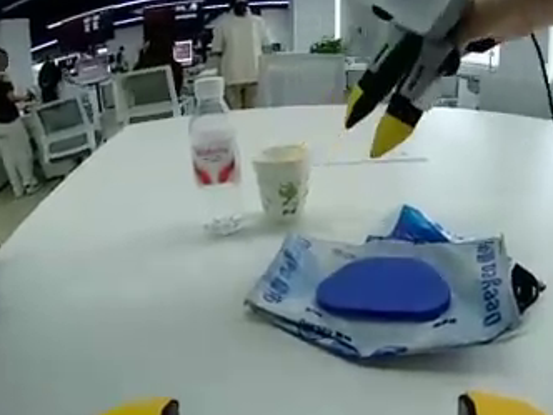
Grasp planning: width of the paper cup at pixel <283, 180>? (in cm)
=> 5.7 cm
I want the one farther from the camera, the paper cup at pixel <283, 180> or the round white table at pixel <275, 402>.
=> the paper cup
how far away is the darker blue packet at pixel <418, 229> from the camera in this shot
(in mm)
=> 351 mm
